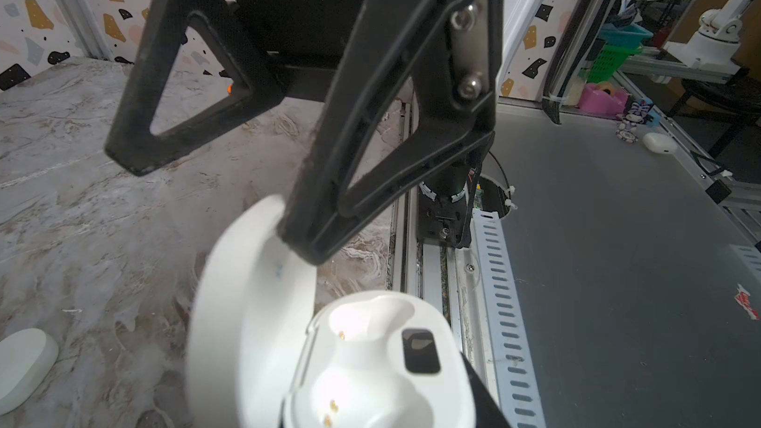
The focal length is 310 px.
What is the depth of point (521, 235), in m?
0.435
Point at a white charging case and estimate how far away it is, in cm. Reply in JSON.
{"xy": [276, 365], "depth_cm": 6.5}
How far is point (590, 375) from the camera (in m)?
0.316
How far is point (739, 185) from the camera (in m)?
0.524
